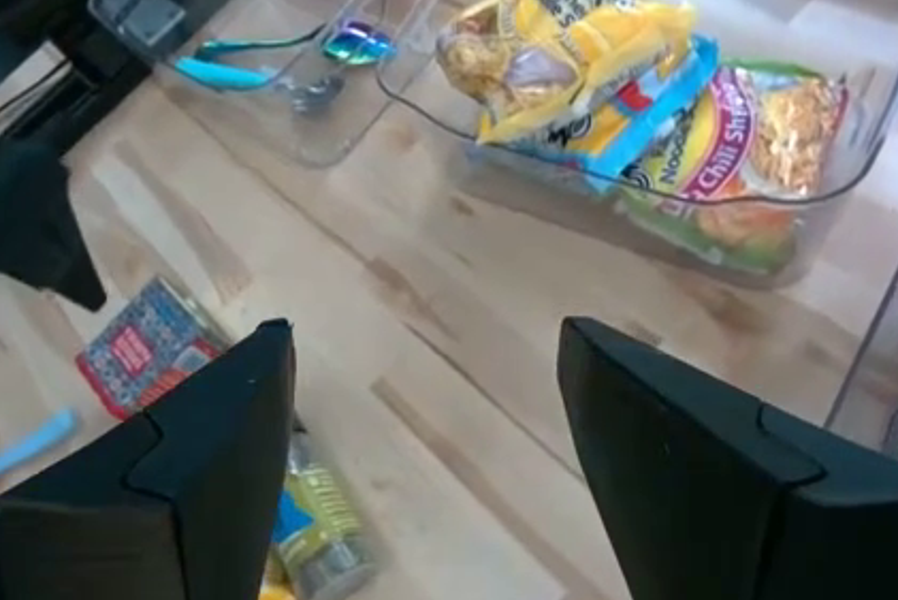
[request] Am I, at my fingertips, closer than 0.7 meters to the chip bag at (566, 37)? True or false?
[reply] true
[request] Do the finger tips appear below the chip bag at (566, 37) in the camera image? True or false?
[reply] true
